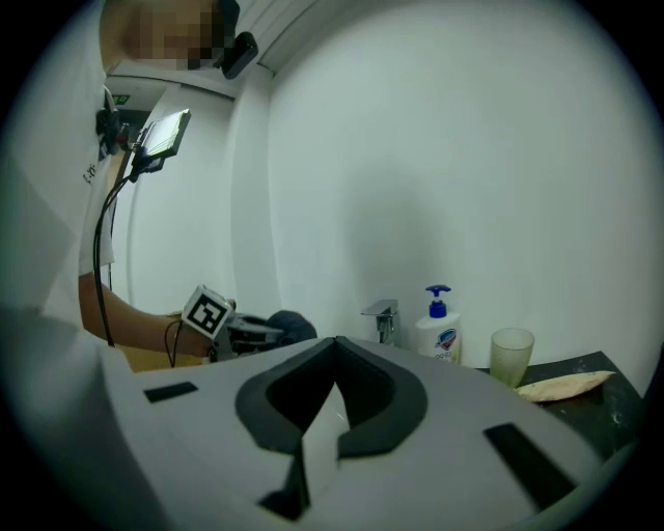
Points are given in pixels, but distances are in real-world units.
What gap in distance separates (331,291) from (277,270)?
33.7 cm

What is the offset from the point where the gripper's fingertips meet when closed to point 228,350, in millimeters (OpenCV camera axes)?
(-174, 98, 113)

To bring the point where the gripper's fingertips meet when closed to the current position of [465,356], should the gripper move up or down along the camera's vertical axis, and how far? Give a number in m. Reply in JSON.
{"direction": "down", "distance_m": 0.166}

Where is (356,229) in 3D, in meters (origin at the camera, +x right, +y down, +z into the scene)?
(0.064, -0.096, 0.444)

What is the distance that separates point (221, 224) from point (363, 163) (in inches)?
29.03

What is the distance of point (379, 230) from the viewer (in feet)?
1.317

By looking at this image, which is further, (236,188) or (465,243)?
(236,188)

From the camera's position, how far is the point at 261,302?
0.657 meters

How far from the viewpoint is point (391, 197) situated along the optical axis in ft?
1.219

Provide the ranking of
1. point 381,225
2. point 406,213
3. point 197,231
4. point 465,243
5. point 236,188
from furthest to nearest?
1. point 197,231
2. point 236,188
3. point 381,225
4. point 406,213
5. point 465,243

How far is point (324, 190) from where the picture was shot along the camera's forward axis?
0.515 m

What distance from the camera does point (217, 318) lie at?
8.30 inches

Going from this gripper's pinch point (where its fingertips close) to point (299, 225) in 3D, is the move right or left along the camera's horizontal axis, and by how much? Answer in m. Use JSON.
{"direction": "left", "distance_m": 0.131}

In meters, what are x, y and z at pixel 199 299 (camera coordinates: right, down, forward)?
(-0.214, 0.058, 0.201)

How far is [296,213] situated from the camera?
61.7cm

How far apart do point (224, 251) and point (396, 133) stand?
829mm

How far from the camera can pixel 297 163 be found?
609 millimetres

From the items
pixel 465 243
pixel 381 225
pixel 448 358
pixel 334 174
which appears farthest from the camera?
pixel 334 174

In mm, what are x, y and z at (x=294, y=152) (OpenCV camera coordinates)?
(-184, -506, 623)

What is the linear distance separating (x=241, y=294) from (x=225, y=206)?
43.3cm

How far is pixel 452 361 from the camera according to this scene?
0.755ft

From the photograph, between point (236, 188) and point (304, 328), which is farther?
point (236, 188)

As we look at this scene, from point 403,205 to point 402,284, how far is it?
19.6 cm

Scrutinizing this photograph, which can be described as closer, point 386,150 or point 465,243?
point 465,243

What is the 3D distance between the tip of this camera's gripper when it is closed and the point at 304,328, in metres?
0.237

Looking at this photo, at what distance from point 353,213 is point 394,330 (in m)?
0.332

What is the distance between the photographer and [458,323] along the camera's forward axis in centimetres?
23.7
